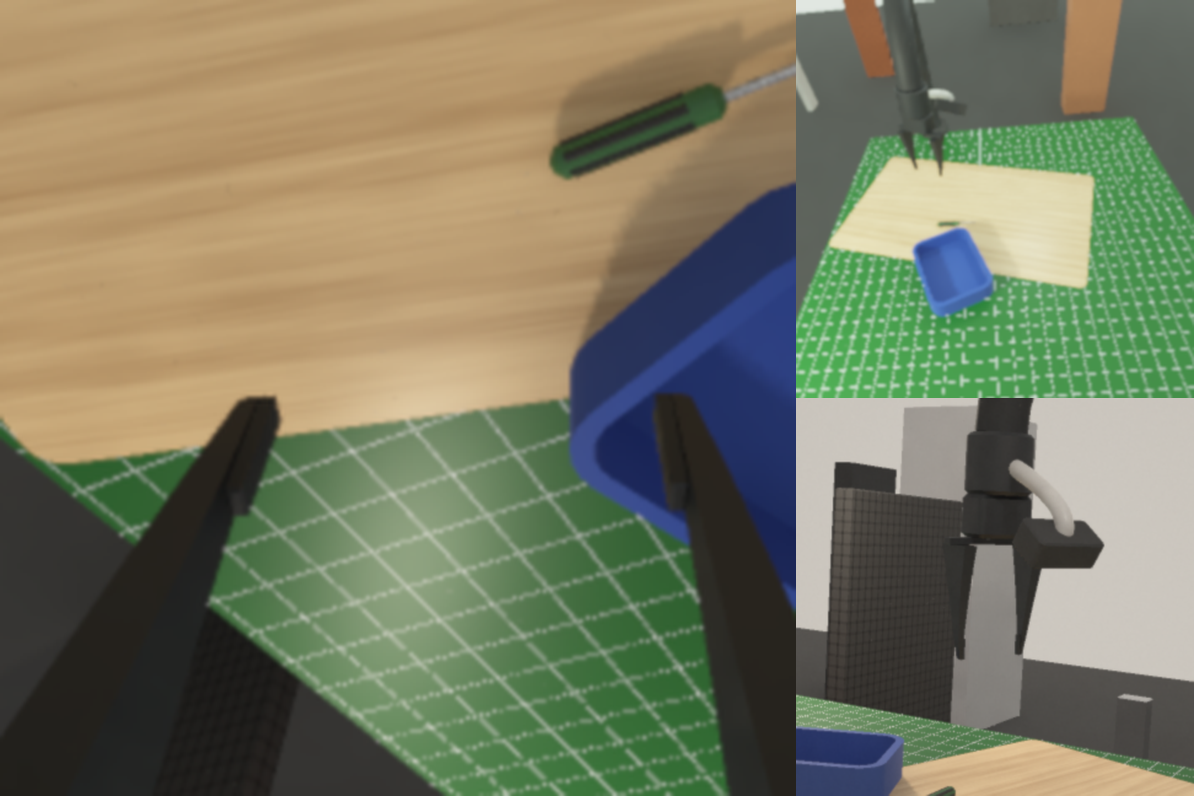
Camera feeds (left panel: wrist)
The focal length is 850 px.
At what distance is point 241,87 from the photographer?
0.771 ft

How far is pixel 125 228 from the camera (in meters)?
0.277

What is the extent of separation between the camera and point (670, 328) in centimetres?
23.9

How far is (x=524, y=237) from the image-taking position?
255 millimetres
